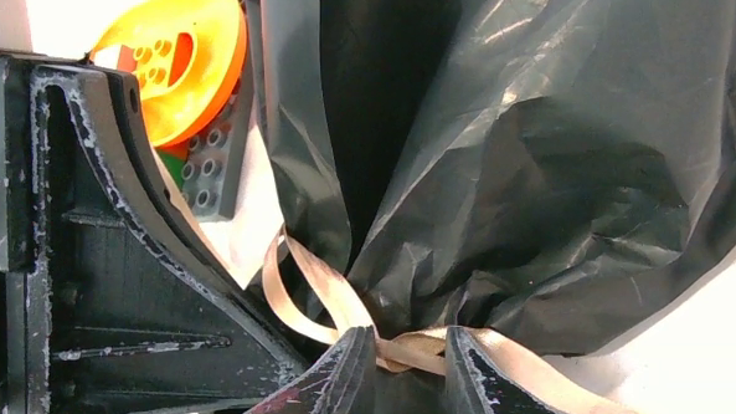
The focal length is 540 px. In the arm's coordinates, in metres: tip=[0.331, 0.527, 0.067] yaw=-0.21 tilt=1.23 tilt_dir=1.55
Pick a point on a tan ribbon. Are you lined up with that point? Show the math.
Tan ribbon: pixel (407, 353)
Spot straight below the gripper: (414, 341)
Gap right in the picture ≈ -0.002 m
Gap up in the picture ≈ -0.004 m
Picture right, in the arm's axes = (cos(yaw), sin(yaw)) = (cos(-0.21), sin(-0.21)) = (0.978, -0.208)
Picture up, in the arm's axes = (-sin(yaw), cos(yaw)) = (0.208, 0.978)
Move = gap right × picture right + gap up × picture up = -0.002 × (0.978, -0.208) + (-0.004) × (0.208, 0.978) = (-0.003, -0.003) m
Target = tip + move = (0.331, 0.527) + (-0.003, -0.003) = (0.328, 0.524) m
Distance to move = √((-0.003)² + (-0.003)²) = 0.004 m
Lined up (within 0.02 m)? 0.004 < 0.02, so yes
